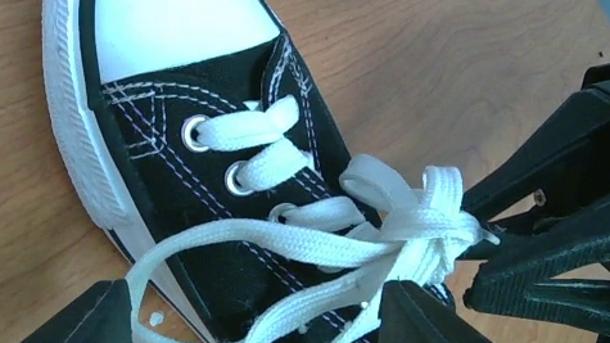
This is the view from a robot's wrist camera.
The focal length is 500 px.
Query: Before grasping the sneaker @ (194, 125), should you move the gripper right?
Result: no
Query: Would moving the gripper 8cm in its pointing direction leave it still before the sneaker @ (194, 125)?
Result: no
